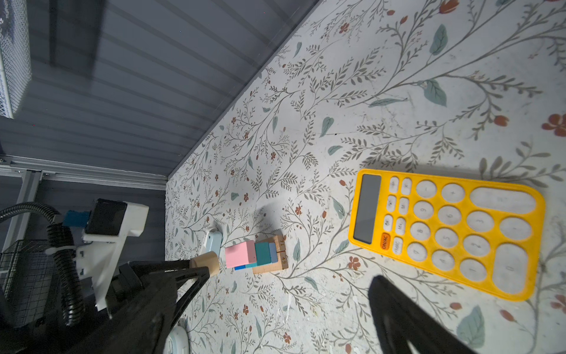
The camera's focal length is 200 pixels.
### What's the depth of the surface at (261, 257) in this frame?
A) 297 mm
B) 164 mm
A)

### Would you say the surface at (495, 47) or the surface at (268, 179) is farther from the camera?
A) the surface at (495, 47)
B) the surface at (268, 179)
B)

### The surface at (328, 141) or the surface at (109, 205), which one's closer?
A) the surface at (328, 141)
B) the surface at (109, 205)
B)

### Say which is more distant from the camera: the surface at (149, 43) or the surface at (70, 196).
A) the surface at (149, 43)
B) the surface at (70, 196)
B)

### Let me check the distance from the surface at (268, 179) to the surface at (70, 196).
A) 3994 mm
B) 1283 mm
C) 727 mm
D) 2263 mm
C)

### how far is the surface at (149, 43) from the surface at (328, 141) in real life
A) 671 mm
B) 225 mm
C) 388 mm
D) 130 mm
C)

